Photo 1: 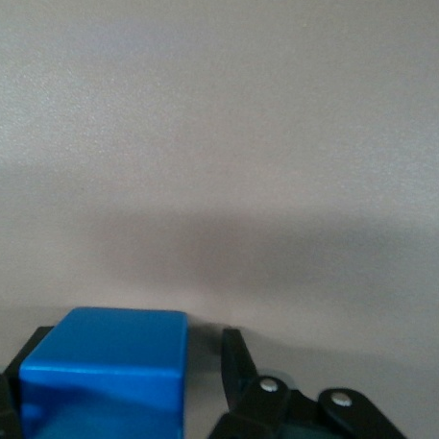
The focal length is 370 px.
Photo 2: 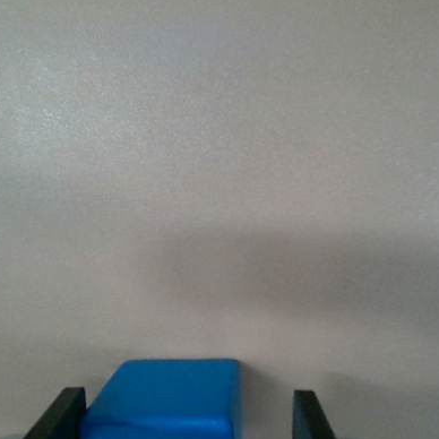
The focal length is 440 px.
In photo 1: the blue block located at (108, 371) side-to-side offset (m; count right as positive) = -0.007
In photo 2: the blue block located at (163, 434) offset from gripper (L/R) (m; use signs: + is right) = -0.008
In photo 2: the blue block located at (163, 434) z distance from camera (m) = 0.135
